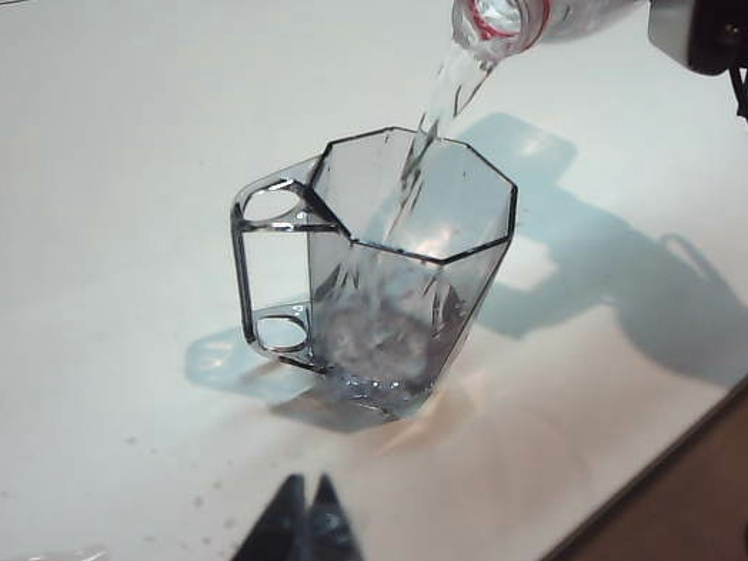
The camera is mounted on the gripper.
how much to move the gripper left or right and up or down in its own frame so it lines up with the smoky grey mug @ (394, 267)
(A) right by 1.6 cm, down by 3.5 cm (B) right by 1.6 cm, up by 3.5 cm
A
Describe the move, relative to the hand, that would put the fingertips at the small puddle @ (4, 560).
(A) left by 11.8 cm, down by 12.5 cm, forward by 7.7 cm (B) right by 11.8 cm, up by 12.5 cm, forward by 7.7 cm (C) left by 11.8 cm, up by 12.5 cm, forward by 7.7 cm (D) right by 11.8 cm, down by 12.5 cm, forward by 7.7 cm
A
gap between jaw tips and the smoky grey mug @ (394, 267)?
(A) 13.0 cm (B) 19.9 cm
A
